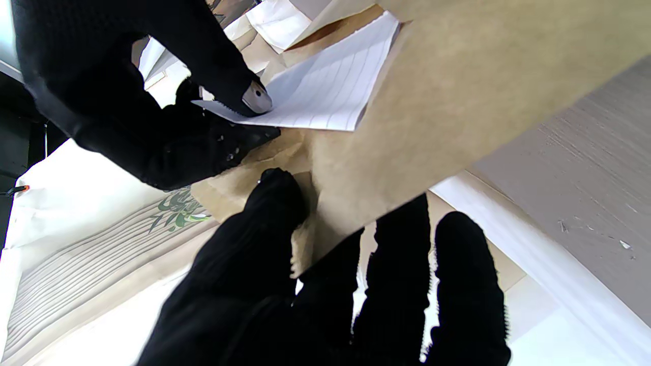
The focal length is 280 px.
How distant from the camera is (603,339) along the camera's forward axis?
0.348 m

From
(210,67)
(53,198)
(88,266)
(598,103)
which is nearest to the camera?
(210,67)

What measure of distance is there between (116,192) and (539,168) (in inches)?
39.29

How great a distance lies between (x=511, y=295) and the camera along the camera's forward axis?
40.2cm

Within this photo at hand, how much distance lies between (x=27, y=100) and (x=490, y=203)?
4080 millimetres

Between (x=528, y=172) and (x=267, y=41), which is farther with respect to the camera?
(x=267, y=41)

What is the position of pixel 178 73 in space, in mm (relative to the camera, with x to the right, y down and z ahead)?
(-499, -418, 1010)

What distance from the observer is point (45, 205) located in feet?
2.925

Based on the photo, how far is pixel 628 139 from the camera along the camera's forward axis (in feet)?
0.760

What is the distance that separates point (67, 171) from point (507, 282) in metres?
1.277

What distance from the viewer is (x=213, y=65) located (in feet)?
0.414

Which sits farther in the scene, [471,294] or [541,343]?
[541,343]

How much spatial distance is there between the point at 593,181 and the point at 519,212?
0.165 meters

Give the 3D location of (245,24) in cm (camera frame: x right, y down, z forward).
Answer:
(-25.6, -60.3, 101.9)

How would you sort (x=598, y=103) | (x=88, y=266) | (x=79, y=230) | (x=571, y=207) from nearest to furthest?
1. (x=598, y=103)
2. (x=571, y=207)
3. (x=88, y=266)
4. (x=79, y=230)

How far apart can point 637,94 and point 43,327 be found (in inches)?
39.66

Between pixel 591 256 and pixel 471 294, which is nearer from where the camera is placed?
pixel 471 294

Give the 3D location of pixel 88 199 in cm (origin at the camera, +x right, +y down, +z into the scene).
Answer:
(-69.5, 3.4, 84.3)

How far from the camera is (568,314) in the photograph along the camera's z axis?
37.2 cm

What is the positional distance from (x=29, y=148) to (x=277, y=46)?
10.501ft

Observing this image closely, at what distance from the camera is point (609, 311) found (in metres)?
0.357

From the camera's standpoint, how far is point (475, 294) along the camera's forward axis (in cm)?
10.2

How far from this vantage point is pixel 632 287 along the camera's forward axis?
1.047ft
